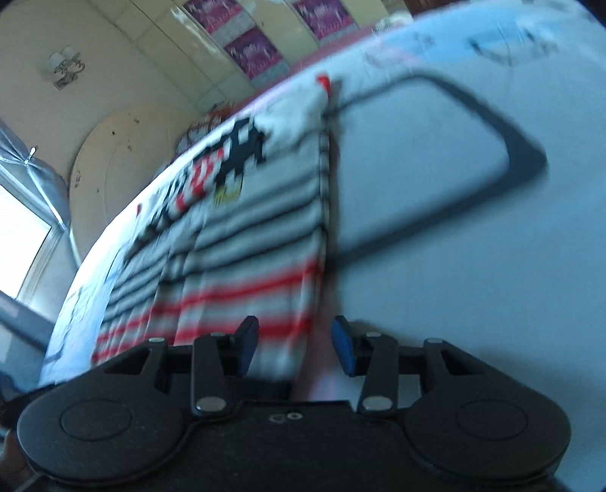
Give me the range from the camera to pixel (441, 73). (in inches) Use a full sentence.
Pixel (441, 73) appears at a camera distance of 9.4 in.
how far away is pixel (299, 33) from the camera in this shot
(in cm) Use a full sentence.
The camera sees pixel (299, 33) at a depth of 200.6 cm.
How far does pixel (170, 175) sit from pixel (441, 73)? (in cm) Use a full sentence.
The real-world distance between pixel (441, 73) and pixel (170, 175) is approximately 63.3 cm.
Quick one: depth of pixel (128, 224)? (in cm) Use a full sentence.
The distance from the camera to pixel (128, 224) is 67.0 cm.
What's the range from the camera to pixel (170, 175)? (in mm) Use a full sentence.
The z-distance from the camera to pixel (170, 175) is 648 mm.
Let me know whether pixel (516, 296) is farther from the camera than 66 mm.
yes
